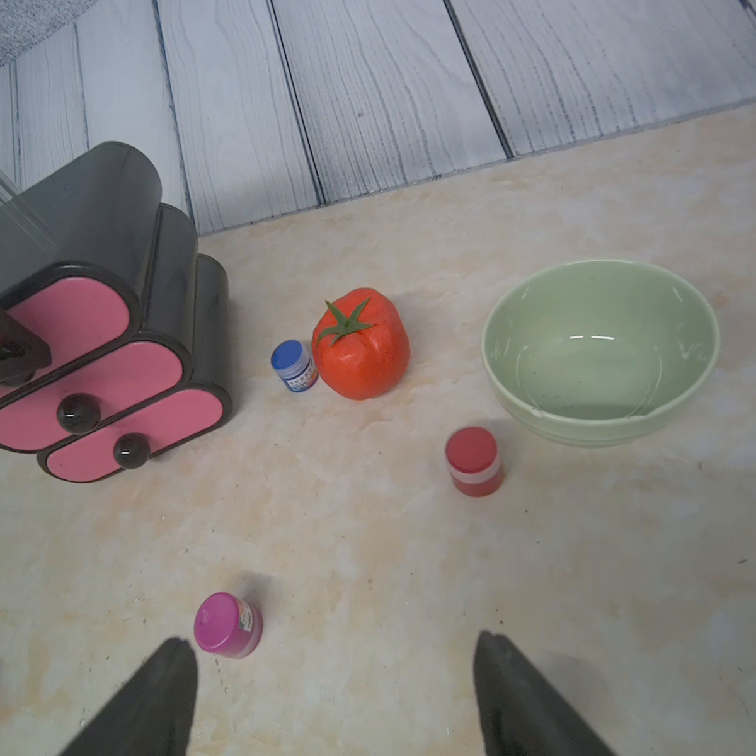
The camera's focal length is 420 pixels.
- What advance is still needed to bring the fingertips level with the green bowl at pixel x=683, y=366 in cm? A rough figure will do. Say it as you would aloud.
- fifteen centimetres
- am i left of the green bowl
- yes
